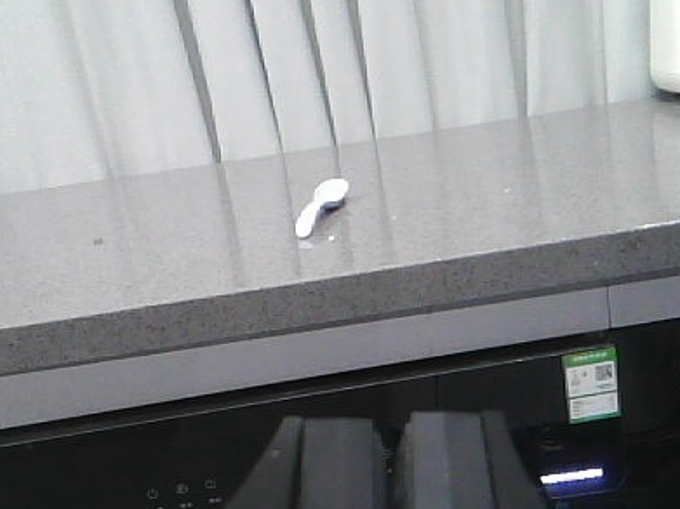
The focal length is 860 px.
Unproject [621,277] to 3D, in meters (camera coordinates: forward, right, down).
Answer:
(0.708, 0.236, 0.019)

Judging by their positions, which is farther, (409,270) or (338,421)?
(409,270)

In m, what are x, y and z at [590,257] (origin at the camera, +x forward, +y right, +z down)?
(0.700, 0.207, 0.003)

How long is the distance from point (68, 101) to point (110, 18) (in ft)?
0.46

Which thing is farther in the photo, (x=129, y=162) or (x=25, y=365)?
(x=129, y=162)

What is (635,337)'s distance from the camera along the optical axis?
0.73 metres

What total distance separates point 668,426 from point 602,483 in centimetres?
7.9

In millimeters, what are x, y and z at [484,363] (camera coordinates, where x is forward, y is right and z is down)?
(729, 124, 94)

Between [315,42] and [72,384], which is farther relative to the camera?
[315,42]

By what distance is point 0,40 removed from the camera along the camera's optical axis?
1.30 m

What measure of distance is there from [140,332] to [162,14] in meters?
0.70

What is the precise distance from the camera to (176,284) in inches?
29.57

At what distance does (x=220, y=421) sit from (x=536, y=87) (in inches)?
31.15

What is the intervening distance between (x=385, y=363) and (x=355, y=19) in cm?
71.2

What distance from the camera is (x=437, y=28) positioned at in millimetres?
1298

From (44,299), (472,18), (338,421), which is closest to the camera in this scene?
(338,421)

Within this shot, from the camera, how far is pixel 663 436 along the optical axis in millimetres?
758

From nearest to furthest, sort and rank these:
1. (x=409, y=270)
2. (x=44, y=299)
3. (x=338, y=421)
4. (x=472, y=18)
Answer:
1. (x=338, y=421)
2. (x=409, y=270)
3. (x=44, y=299)
4. (x=472, y=18)

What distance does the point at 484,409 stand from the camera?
73.4cm

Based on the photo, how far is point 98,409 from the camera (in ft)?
2.42

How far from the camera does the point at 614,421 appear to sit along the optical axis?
0.75 meters

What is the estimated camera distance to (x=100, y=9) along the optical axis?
4.255 ft

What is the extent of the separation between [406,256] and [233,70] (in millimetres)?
667
